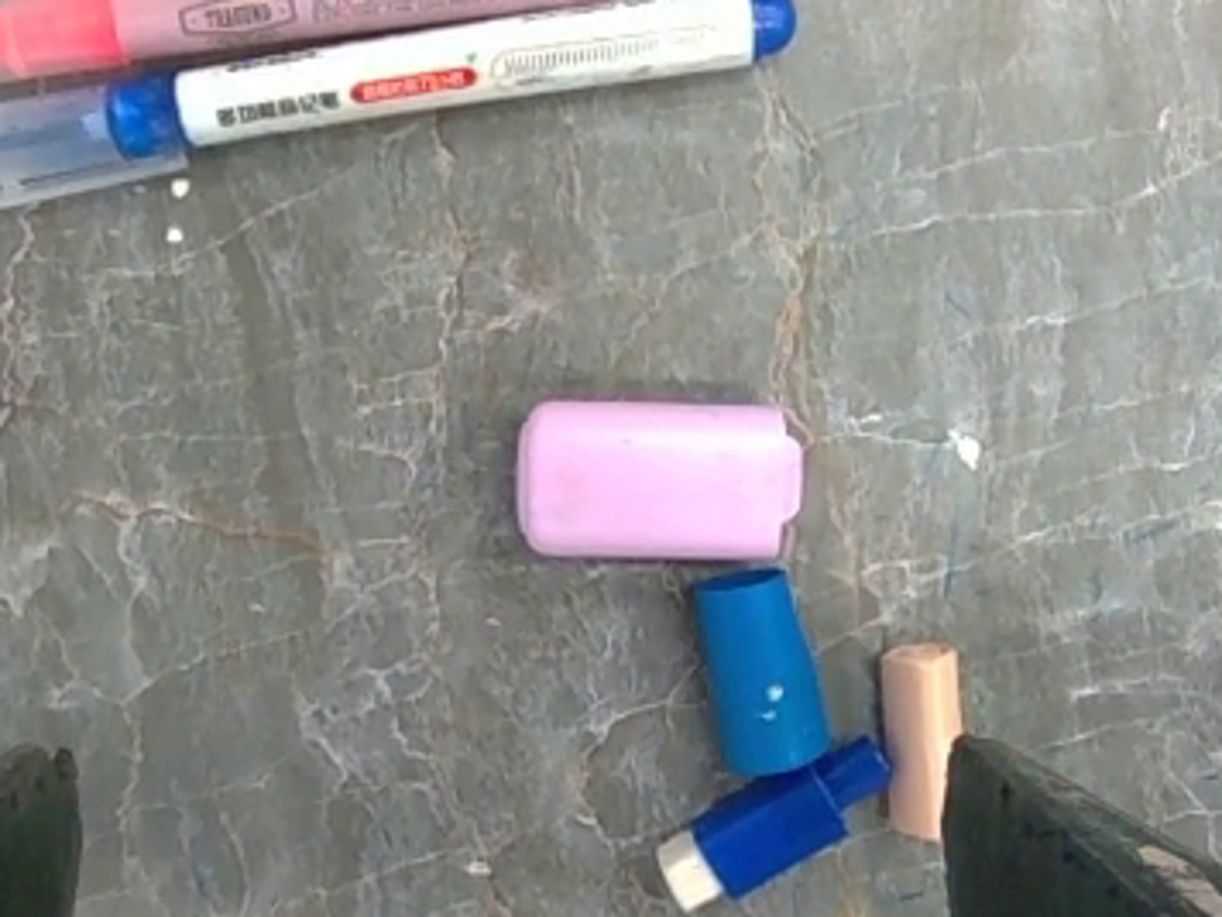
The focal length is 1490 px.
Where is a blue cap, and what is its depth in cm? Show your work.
Location: (760, 657)
Edges: (739, 571), (781, 769)
Size in pixels = √((781 − 739)² + (769 − 571)²) = 202 px
Real size ≈ 3.2 cm
Depth = focal length × real size ÷ size in pixels = 1490 × 3.2 ÷ 202 = 23.6 cm
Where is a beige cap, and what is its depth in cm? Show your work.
Location: (921, 664)
Edges: (918, 647), (930, 839)
Size in pixels = √((930 − 918)² + (839 − 647)²) = 192 px
Real size ≈ 3.2 cm
Depth = focal length × real size ÷ size in pixels = 1490 × 3.2 ÷ 192 = 24.8 cm
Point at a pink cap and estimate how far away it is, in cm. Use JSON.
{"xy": [32, 36], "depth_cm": 22.0}
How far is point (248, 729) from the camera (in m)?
0.250
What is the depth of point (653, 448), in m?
0.222
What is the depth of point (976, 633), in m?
0.245
